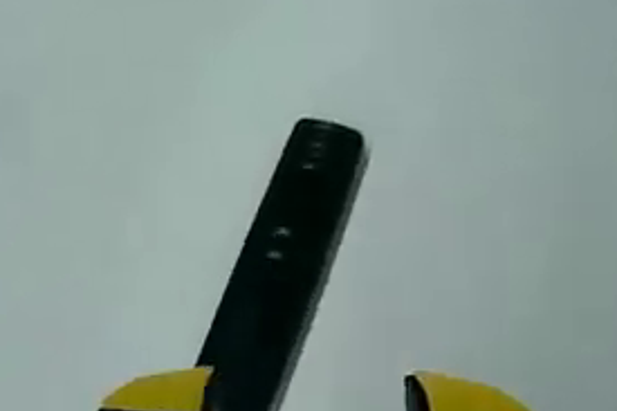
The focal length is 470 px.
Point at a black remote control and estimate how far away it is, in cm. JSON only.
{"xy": [283, 268], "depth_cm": 20.9}
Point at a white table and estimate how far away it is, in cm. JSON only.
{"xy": [541, 55], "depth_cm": 26.4}
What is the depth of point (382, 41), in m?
0.280
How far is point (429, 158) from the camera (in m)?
0.238
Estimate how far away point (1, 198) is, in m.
0.252
